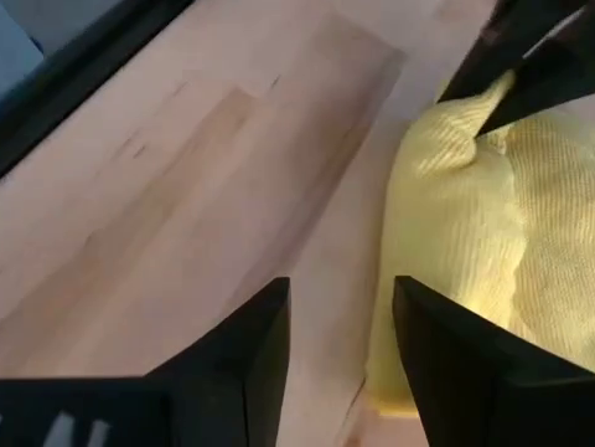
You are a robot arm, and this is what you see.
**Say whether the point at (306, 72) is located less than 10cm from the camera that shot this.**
Nope.

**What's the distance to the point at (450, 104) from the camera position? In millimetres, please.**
It's roughly 147mm from the lens.

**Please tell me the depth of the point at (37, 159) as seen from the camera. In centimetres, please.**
It's 13.3cm away.

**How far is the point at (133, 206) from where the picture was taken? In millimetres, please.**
134mm from the camera.

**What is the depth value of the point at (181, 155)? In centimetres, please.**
14.5cm or so.

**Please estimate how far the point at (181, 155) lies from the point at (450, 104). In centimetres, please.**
I'd say 10.0cm.

